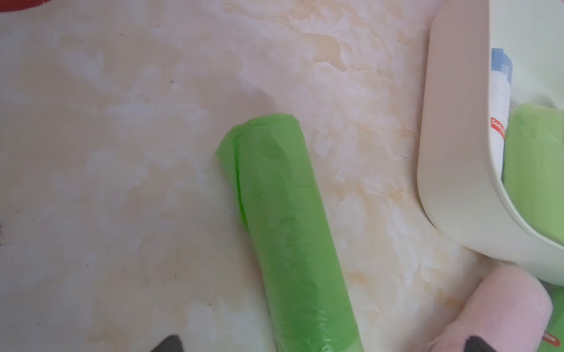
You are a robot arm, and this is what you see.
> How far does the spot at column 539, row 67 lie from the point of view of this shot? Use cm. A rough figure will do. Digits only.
33
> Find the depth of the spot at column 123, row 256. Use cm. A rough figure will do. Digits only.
16
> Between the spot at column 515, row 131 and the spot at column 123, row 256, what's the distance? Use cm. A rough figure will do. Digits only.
34
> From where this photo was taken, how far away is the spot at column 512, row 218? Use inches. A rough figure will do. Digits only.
6
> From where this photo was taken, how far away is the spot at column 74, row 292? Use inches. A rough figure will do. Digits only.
6
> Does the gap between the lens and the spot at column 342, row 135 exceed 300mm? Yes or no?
no
